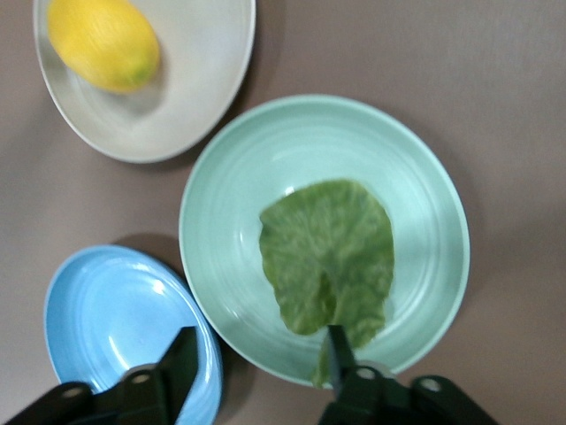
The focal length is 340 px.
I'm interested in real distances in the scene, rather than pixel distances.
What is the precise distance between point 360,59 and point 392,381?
193mm

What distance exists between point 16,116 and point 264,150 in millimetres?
280

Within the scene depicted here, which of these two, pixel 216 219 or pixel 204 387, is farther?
pixel 204 387

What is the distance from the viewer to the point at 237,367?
0.962ft

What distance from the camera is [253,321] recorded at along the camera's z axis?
0.868 feet

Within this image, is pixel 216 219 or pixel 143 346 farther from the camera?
pixel 143 346

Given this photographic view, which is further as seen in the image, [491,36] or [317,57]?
[317,57]

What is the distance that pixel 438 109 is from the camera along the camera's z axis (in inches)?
8.41

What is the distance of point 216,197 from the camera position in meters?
0.255

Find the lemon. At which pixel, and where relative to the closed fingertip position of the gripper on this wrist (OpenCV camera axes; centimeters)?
[102,40], offset (-10.8, -17.2, 5.6)

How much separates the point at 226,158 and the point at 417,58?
141 mm

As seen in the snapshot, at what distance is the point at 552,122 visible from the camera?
0.637ft

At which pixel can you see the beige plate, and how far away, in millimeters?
(199,80), 256 millimeters

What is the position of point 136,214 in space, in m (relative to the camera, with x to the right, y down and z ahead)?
(-0.132, 0.001, 0.304)

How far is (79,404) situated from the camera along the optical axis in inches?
3.92

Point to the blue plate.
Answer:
(107, 320)

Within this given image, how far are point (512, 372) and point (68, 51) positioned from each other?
1.178ft

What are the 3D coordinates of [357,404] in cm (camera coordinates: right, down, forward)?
(2.0, 5.2, 9.3)

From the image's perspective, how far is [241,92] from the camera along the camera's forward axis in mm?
256

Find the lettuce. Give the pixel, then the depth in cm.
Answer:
(332, 257), 23.0 cm

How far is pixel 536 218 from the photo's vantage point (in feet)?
0.669
